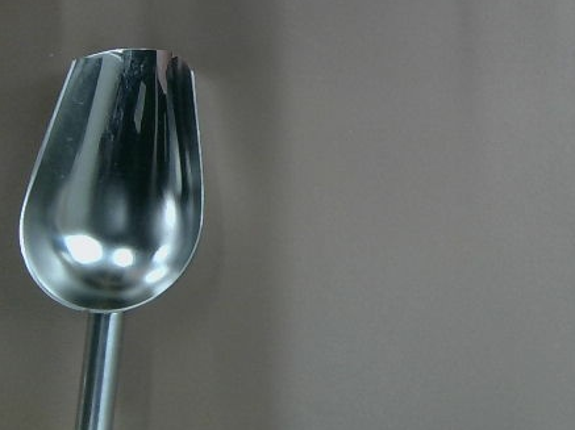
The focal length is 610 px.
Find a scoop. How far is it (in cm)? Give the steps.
Location: (112, 196)
Edge pixels: (20, 217), (185, 268)
Size in the image = √((185 - 20)² + (268 - 217)²) = 173 px
True size ≈ 9.0 cm
Distance from the camera = focal length × true size / size in the image = 610 × 9.0 / 173 = 31.7 cm
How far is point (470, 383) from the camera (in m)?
0.364
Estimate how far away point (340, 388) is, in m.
0.364
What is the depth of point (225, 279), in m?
0.363
